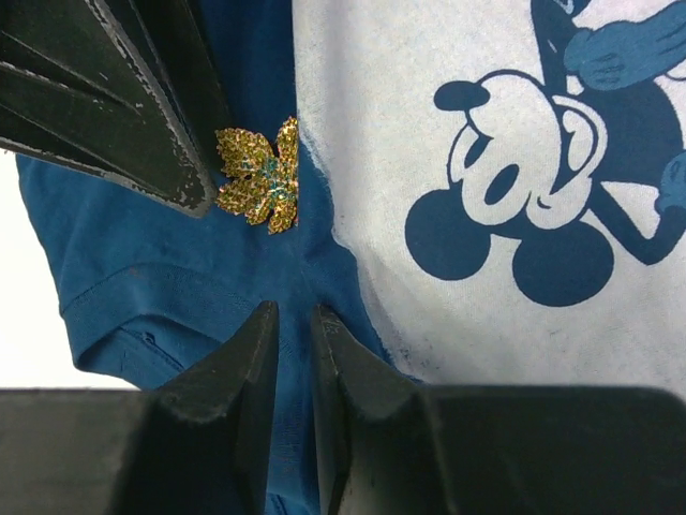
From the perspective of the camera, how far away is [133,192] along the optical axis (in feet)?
0.629

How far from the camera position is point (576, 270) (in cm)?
14.1

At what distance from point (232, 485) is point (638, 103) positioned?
0.447 ft

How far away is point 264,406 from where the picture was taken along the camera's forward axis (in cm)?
12.5

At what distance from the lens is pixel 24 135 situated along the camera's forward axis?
0.124m

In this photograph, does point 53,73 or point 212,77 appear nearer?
point 53,73

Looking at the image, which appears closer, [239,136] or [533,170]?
[533,170]

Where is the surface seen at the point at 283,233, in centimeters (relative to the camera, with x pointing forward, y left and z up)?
(17.0, 2.2, 0.9)

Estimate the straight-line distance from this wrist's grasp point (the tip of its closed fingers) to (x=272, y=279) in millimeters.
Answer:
28

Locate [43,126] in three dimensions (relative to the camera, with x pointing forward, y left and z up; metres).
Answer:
(0.127, 0.087, 0.038)

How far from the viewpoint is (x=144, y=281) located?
0.633 feet

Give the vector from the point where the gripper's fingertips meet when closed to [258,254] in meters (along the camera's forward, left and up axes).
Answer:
(0.026, 0.016, 0.019)

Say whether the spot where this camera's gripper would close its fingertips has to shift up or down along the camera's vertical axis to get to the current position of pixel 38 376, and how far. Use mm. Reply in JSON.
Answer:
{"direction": "down", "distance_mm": 47}

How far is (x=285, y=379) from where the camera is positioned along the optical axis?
0.557 feet

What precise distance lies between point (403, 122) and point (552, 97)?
0.043m

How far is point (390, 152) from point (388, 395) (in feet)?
0.319

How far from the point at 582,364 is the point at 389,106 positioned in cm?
9.8

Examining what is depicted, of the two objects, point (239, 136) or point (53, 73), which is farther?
point (239, 136)

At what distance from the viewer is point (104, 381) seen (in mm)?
217

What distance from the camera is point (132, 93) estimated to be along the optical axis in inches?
4.71

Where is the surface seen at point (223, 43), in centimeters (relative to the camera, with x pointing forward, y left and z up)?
(17.0, 4.5, 8.0)

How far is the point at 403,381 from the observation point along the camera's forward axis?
0.085 metres

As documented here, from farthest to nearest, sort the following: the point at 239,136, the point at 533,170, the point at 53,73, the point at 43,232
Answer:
1. the point at 43,232
2. the point at 239,136
3. the point at 533,170
4. the point at 53,73

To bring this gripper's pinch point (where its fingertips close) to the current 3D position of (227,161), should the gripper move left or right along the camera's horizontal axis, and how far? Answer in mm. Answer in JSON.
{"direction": "left", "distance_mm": 25}

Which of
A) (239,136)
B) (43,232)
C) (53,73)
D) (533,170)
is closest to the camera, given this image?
(53,73)

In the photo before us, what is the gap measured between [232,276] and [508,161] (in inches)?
4.17

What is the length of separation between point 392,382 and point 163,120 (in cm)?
9.2
